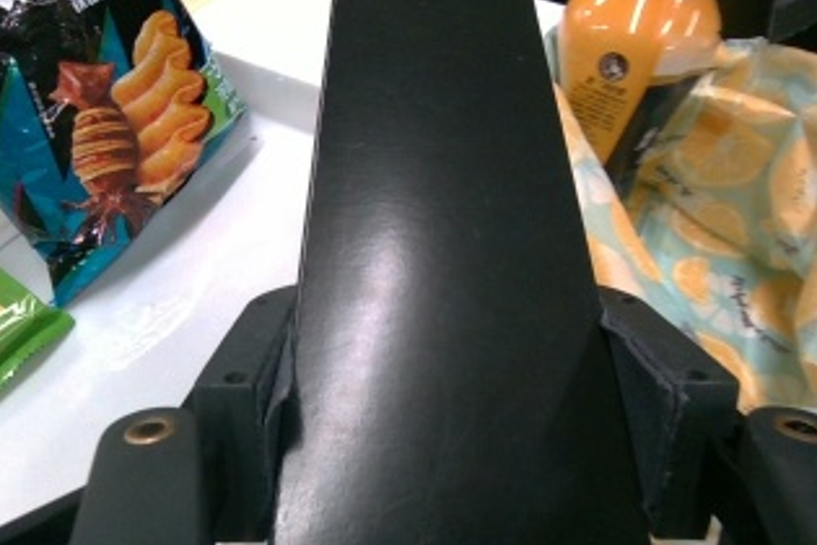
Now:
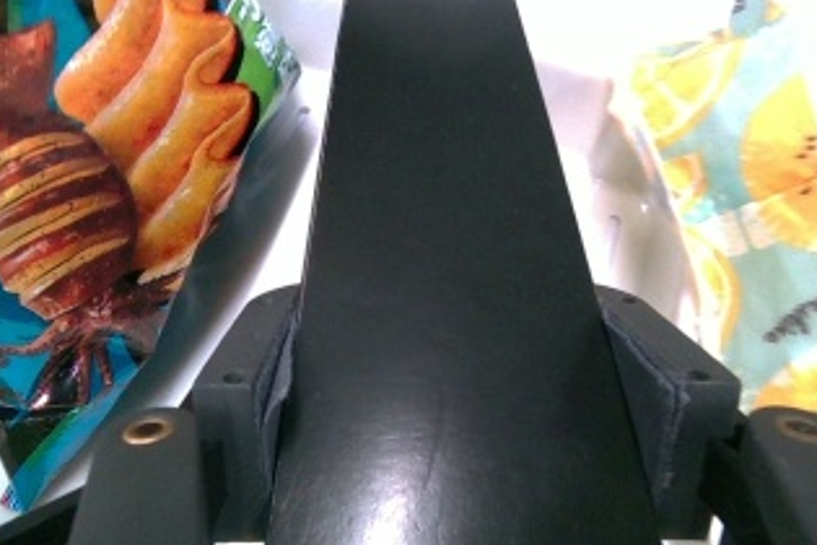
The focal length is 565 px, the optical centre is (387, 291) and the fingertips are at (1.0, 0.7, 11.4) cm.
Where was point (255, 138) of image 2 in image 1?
[211, 139]
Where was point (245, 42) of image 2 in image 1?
[209, 87]
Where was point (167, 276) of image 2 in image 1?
[150, 192]
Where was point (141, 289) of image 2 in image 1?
[137, 195]
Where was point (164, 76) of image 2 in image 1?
[162, 94]
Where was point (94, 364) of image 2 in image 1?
[108, 227]
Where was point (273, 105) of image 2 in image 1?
[224, 124]
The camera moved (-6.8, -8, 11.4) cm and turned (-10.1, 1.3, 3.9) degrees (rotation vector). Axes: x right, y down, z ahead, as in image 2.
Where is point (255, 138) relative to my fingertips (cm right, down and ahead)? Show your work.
In image 1: (211, 139)
Lens distortion: small
With the camera's turn undone = (211, 139) rotated by (10.1, -1.3, -3.9) degrees = (171, 38)
Shift in y = 38 − 138 = -100 px
Pixels from centre = 38 − 291 = -253 px
Depth = (focal length × move down − pixels from centre × move ahead) / shift = (565 × (-8) − (-253) × 11.4) / (-100) = (-4520 − (-2884.2)) / (-100) = -1635.8 / (-100) = 16.4 cm
Right of the camera = (x − centre x) × depth / focal length = (255 − 387) × 16.4 / 565 = -3.8 cm
Down from the camera = (y − centre y) × depth / focal length = (138 − 291) × 16.4 / 565 = -4.4 cm
From the fingertips = (right, down, depth) − fingertips = (-3.8, -4.4, 16.4) − (1.0, 0.7, 11.4) = (-4.8, -5.1, 5.0) cm
Between the fingers? no
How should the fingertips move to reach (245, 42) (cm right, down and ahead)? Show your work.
In image 1: (209, 87)
Lens distortion: small
With the camera's turn undone = (209, 87) rotated by (10.1, -1.3, -3.9) degrees = (161, -22)
Shift in x = 161 − 245 = -84 px
Pixels from centre = 161 − 387 = -226 px
Depth = (focal length × move right − pixels from centre × move ahead) / shift = (565 × (-6.8) − (-226) × 11.4) / (-84) = (-3842 − (-2576.4)) / (-84) = -1265.6 / (-84) = 15.1 cm
Right of the camera = (x − centre x) × depth / focal length = (245 − 387) × 15.1 / 565 = -3.8 cm
Down from the camera = (y − centre y) × depth / focal length = (42 − 291) × 15.1 / 565 = -6.7 cm
From the fingertips = (right, down, depth) − fingertips = (-3.8, -6.7, 15.1) − (1.0, 0.7, 11.4) = (-4.8, -7.4, 3.7) cm
Between the fingers? no
